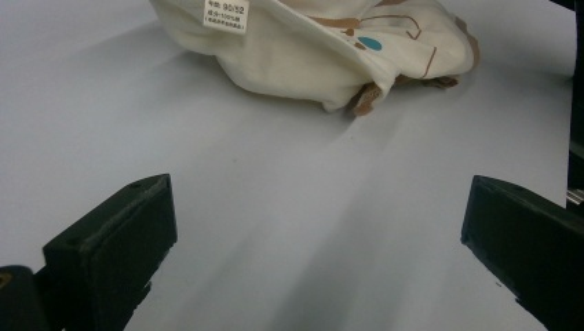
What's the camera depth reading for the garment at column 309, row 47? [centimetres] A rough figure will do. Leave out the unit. 16
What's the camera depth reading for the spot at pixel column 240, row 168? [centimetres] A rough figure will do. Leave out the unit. 16
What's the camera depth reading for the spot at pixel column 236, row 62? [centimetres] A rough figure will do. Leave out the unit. 17
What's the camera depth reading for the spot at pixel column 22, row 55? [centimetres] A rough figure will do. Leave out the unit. 17
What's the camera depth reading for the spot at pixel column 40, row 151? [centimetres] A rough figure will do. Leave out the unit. 14
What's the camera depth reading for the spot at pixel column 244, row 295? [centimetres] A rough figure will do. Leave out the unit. 12
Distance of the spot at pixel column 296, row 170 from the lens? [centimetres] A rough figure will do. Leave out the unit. 16
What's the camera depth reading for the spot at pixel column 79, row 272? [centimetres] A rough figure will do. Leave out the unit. 5
